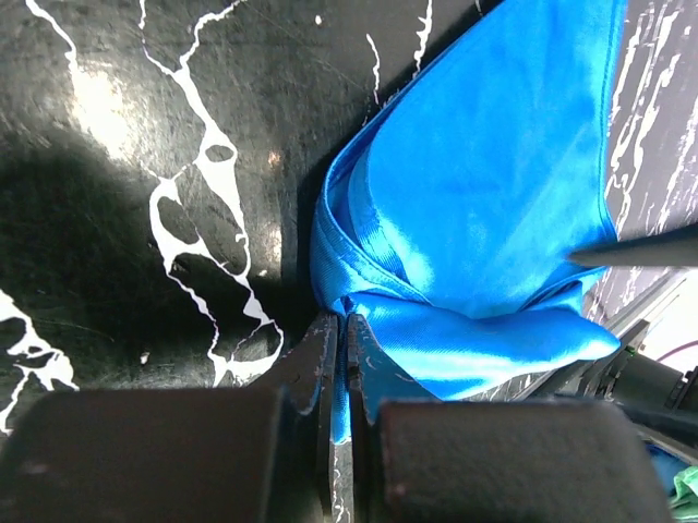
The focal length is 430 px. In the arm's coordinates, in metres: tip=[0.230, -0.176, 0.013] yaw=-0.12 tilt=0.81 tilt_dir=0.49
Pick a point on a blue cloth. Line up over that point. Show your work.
Blue cloth: at (459, 201)
Where the gripper would land: (345, 320)
Gap right in the picture ≈ 0.065 m
Gap up in the picture ≈ 0.031 m
Picture right, in the arm's axes = (cos(yaw), sin(yaw)) = (cos(-0.12), sin(-0.12)) = (0.993, -0.120)
Picture up, in the arm's axes = (-sin(yaw), cos(yaw)) = (0.120, 0.993)
Move = gap right × picture right + gap up × picture up = 0.065 × (0.993, -0.120) + 0.031 × (0.120, 0.993) = (0.068, 0.023) m
Target = tip + move = (0.230, -0.176) + (0.068, 0.023) = (0.298, -0.153) m
Length of the move = √(0.068² + 0.023²) = 0.072 m
Lined up before moving (within 0.02 m)? 0.072 ≥ 0.02, so no
